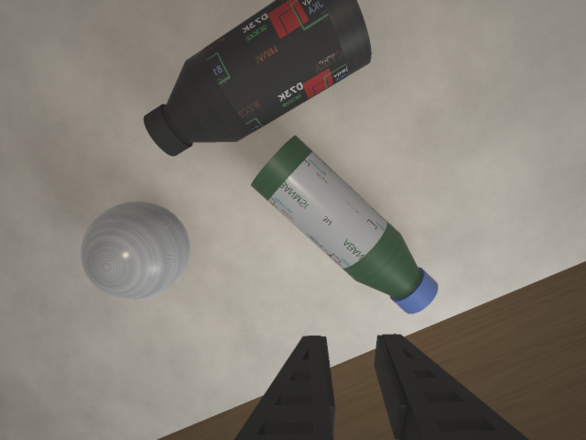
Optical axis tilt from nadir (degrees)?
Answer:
roughly 13°
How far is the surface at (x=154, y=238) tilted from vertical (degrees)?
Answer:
roughly 38°
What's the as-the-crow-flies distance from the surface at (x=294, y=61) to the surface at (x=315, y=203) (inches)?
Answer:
roughly 3.1 inches
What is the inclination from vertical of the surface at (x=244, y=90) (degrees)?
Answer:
roughly 68°
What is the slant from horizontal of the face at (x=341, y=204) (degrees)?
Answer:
roughly 29°
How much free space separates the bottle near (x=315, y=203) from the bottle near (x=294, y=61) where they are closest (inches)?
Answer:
roughly 0.6 inches
